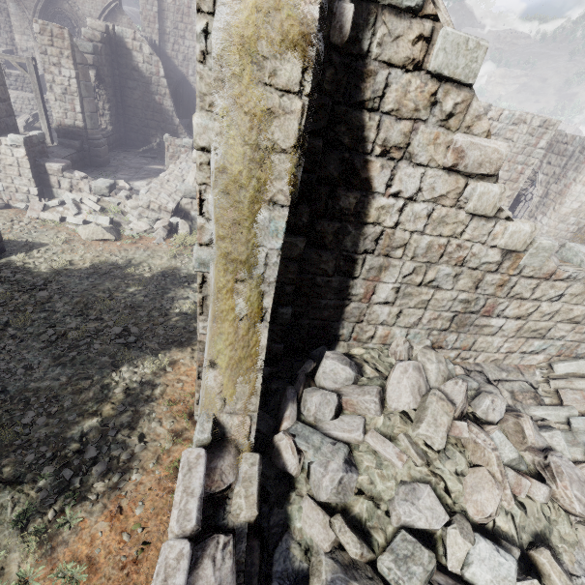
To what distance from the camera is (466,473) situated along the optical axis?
3523mm

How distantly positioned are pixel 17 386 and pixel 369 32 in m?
7.73

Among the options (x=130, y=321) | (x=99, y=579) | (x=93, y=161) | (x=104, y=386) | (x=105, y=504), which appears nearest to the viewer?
(x=99, y=579)

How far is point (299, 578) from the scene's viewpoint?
2.82 metres

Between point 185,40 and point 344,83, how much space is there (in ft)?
98.2

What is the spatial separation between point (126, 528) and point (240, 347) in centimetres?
344

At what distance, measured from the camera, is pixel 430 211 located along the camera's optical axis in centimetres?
414

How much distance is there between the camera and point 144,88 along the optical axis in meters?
18.6

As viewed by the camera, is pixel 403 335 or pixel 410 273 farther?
pixel 403 335

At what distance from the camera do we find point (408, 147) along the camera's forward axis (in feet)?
12.0

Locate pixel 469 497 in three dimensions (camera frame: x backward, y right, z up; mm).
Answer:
(-3300, 1885, -2194)

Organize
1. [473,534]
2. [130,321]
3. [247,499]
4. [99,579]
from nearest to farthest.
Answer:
[247,499] < [473,534] < [99,579] < [130,321]

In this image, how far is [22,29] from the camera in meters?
23.3

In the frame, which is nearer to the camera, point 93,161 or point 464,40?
point 464,40

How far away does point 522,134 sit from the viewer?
479 inches

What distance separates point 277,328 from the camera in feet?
15.1

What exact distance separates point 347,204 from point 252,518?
3.52 m

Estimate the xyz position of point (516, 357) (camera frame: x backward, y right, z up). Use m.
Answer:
(-6.10, 4.36, -1.27)

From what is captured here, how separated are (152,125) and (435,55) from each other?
21207mm

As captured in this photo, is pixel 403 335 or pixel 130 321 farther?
pixel 130 321

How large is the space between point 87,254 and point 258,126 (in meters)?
9.97

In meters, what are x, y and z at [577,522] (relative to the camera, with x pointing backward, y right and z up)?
(-3.84, 3.52, -2.85)

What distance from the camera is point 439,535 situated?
10.1 feet
